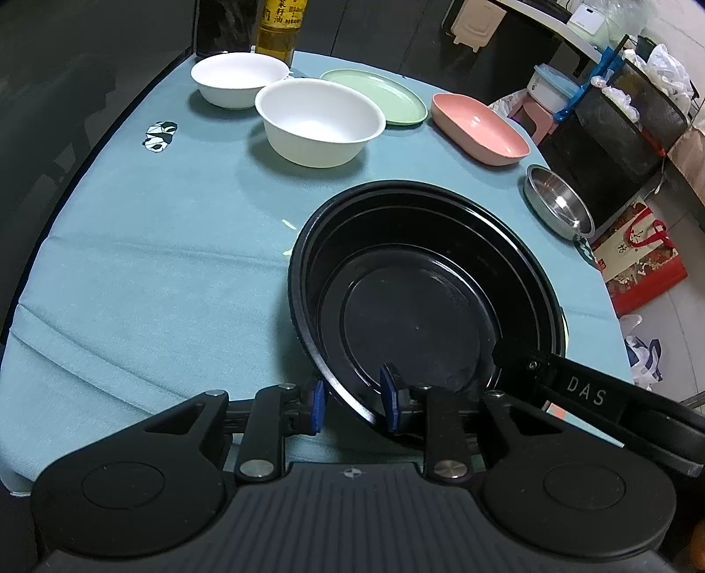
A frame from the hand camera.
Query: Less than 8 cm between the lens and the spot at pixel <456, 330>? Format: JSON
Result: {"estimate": false}
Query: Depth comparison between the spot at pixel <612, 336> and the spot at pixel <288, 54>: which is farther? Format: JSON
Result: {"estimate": "spot at pixel <288, 54>"}
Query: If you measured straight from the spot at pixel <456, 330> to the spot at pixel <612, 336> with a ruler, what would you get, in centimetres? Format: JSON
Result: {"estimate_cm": 24.9}
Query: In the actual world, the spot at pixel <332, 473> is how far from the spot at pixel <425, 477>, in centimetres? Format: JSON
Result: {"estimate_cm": 2.0}
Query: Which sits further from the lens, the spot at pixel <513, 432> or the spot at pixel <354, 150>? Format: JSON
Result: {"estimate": "spot at pixel <354, 150>"}
